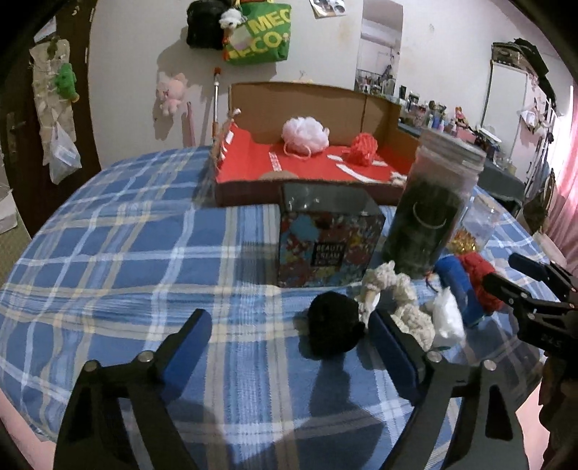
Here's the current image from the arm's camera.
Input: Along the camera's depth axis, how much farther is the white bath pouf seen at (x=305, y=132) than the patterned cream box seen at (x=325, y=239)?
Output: About 207 mm.
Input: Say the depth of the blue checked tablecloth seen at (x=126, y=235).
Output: About 193 mm.
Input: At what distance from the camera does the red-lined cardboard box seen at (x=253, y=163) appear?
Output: About 330 mm.
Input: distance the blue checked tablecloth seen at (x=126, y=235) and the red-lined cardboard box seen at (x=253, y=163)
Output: About 219 mm.
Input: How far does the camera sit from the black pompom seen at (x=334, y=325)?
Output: About 116 mm.
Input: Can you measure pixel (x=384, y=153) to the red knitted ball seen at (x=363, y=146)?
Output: About 120 mm.
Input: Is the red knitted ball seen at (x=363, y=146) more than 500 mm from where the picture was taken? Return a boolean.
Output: False
